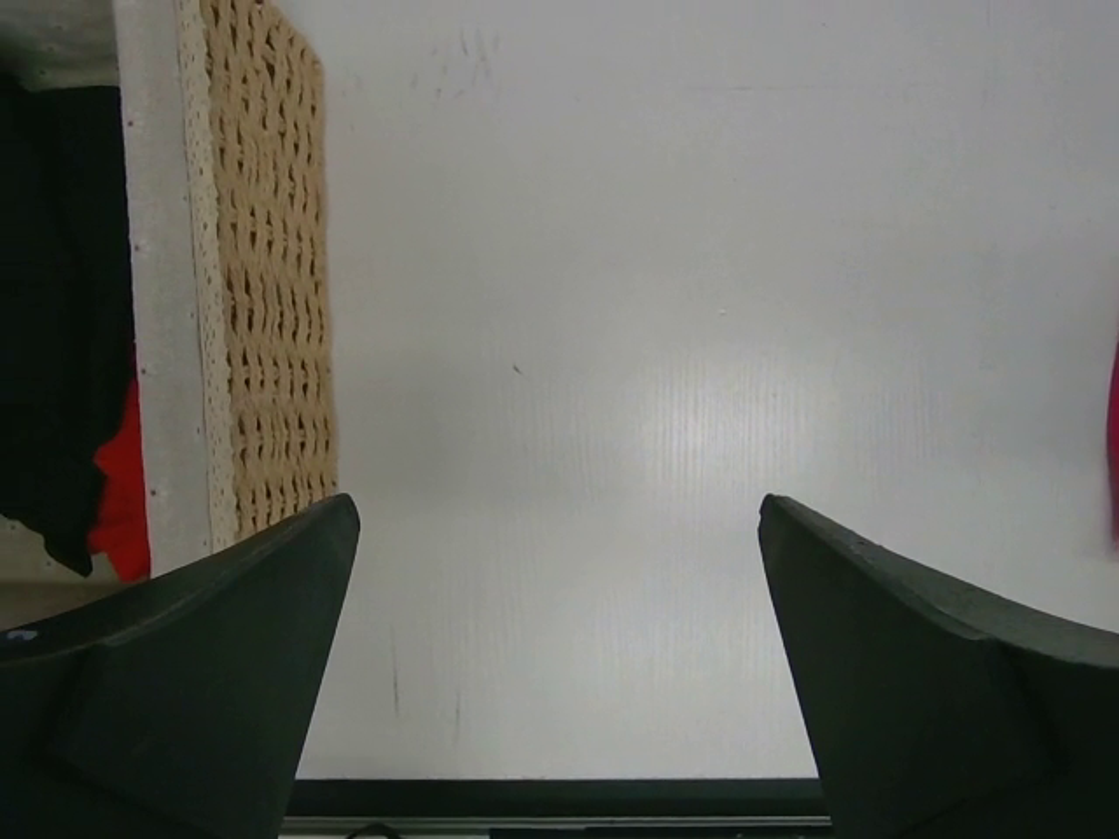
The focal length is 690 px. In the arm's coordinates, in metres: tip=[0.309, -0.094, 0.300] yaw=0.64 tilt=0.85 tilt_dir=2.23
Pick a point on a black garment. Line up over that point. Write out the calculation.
Black garment: at (63, 208)
Spot straight below the gripper: (575, 440)
Gap right in the image ≈ -0.279 m
Gap up in the image ≈ 0.131 m
Image right, in the arm's axes = (cos(yaw), sin(yaw)) = (cos(0.64), sin(0.64)) = (0.802, 0.597)
Image up, in the arm's axes = (-sin(yaw), cos(yaw)) = (-0.597, 0.802)
Move = gap right * image right + gap up * image up = -0.279 * (0.802, 0.597) + 0.131 * (-0.597, 0.802) = (-0.302, -0.062) m
New position = tip + move = (0.309, -0.094) + (-0.302, -0.062) = (0.007, -0.156) m
Distance to move = sqrt((-0.302)^2 + (-0.062)^2) = 0.308 m
Already lined up (within 0.02 m)? 0.308 >= 0.02, so no
